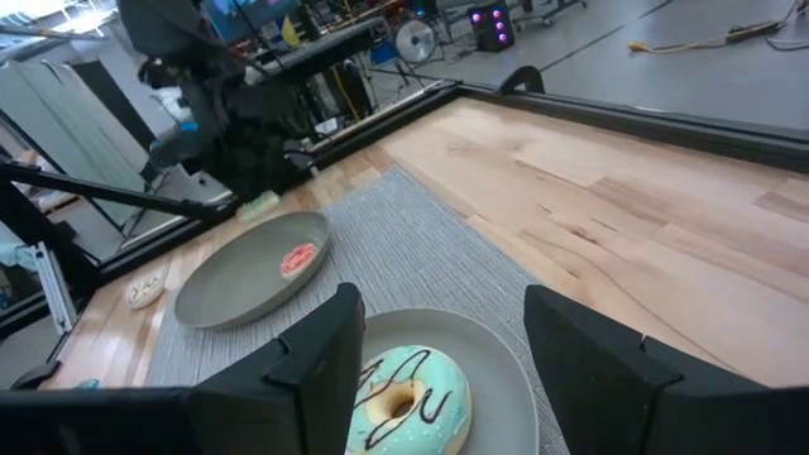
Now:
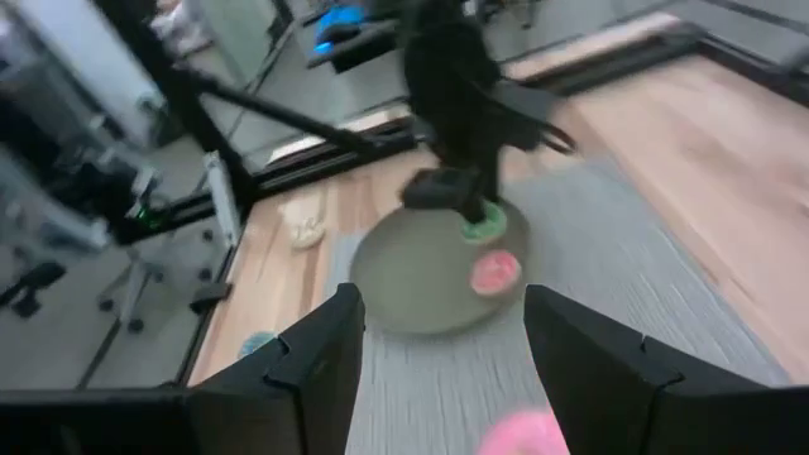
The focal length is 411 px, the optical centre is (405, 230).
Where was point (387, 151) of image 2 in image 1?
[229, 213]
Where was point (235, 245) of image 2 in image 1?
[69, 330]
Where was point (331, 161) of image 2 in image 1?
[176, 232]
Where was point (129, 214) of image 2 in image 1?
out of view
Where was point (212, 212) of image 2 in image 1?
[47, 307]
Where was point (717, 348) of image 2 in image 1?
[464, 255]
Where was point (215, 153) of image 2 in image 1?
[40, 244]
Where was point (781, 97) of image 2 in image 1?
[506, 107]
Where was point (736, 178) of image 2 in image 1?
[479, 156]
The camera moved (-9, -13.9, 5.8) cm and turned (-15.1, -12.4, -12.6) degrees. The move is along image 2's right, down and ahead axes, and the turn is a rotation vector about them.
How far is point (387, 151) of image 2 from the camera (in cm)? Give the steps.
Match in image 1: (229, 213)
Lens distortion: small
Corrected for the turn = (229, 213) rotated by (15.1, 12.4, 12.6) degrees = (339, 77)
Shift in y = 77 − 151 = -74 px
Pixels from centre = 77 − 230 = -153 px
Depth = (focal length × move down − pixels from centre × move ahead) ÷ shift = (411 × (-13.9) − (-153) × 5.8) ÷ (-74) = (-5712.9 − (-887.4)) ÷ (-74) = -4825.5 ÷ (-74) = 65.2 cm
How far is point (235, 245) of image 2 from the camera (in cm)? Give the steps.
Match in image 1: (69, 330)
Lens distortion: small
Corrected for the turn = (69, 330) rotated by (15.1, 12.4, 12.6) degrees = (198, 159)
Shift in y = 159 − 245 = -86 px
Pixels from centre = 159 − 230 = -71 px
Depth = (focal length × move down − pixels from centre × move ahead) ÷ shift = (411 × (-13.9) − (-71) × 5.8) ÷ (-86) = (-5712.9 − (-411.8)) ÷ (-86) = -5301.1 ÷ (-86) = 61.6 cm
